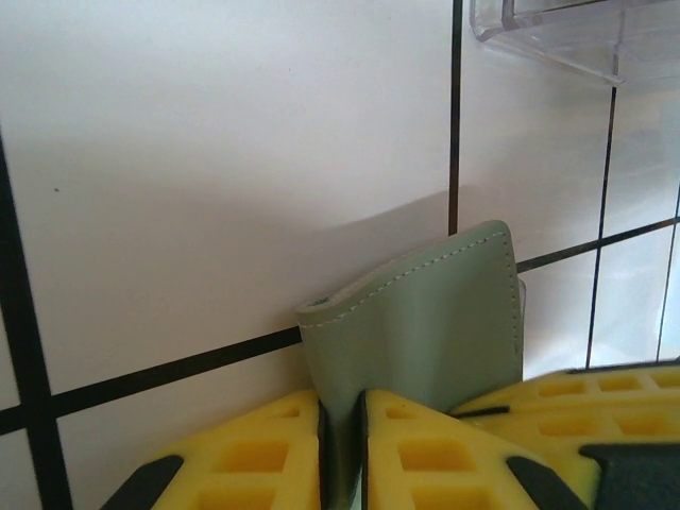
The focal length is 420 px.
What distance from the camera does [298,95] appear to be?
8.4cm

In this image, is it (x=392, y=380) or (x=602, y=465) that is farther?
(x=392, y=380)

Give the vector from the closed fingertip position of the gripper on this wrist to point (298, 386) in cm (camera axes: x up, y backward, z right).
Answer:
(0.5, -0.1, -1.0)

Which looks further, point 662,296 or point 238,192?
point 662,296

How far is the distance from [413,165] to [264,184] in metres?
0.042

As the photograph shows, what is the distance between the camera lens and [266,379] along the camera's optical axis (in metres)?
0.089

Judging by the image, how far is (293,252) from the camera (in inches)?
3.50

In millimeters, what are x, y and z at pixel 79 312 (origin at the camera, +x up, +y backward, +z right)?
(-9, -67, -41)

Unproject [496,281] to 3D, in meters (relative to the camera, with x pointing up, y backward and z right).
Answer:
(-0.006, -0.109, 0.041)

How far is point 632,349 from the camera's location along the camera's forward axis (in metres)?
0.227

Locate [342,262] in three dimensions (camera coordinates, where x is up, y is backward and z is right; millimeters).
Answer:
(-1, -97, 1)

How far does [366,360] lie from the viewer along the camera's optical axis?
0.087 metres

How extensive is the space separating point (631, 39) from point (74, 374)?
0.720 ft

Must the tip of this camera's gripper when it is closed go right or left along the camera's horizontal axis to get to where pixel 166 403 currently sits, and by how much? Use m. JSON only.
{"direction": "left", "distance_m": 0.033}

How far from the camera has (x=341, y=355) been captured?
83 mm

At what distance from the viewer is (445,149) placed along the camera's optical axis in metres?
0.112

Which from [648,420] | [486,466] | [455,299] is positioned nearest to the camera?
[486,466]

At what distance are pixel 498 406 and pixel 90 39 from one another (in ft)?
0.362

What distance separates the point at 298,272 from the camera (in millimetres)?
90

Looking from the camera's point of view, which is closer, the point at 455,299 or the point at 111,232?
the point at 111,232

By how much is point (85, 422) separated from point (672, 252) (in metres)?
0.295

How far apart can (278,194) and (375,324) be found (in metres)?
0.033

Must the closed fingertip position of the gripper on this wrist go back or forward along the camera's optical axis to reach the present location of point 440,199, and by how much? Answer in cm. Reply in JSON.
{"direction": "forward", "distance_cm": 2.0}

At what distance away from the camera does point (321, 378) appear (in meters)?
0.083

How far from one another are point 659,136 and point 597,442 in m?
0.193

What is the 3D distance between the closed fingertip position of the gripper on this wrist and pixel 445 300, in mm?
35

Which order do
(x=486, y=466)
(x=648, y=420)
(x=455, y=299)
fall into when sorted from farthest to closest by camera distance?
(x=455, y=299) > (x=648, y=420) > (x=486, y=466)
